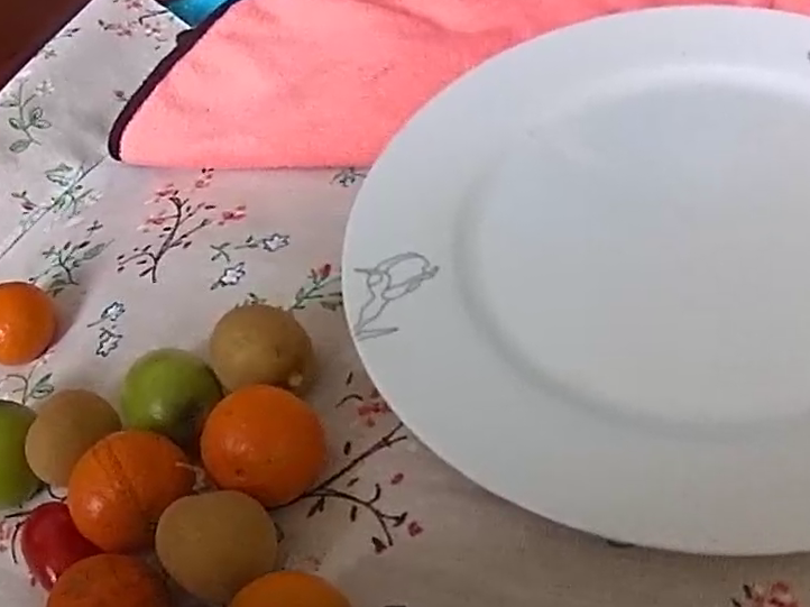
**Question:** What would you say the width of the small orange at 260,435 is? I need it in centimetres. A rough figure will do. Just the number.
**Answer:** 3

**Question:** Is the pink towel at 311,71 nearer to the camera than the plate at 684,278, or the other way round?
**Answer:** plate

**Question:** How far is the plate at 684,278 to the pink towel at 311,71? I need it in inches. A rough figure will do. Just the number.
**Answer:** 7

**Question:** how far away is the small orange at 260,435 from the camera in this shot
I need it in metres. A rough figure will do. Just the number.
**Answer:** 0.20

